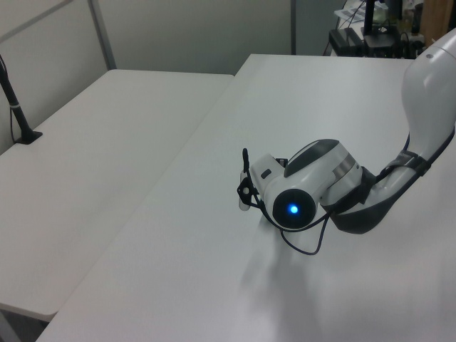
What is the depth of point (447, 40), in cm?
70.0
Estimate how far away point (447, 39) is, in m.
0.702
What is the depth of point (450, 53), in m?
0.684
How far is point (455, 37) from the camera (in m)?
0.694
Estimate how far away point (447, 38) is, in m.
0.704
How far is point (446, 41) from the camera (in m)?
0.700
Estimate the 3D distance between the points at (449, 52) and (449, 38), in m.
0.032
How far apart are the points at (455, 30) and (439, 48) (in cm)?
4.3
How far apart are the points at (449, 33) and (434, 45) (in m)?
0.031
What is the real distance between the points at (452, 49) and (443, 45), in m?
0.019
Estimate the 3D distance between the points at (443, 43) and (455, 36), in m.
0.020
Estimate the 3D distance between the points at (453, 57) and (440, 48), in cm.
2.7
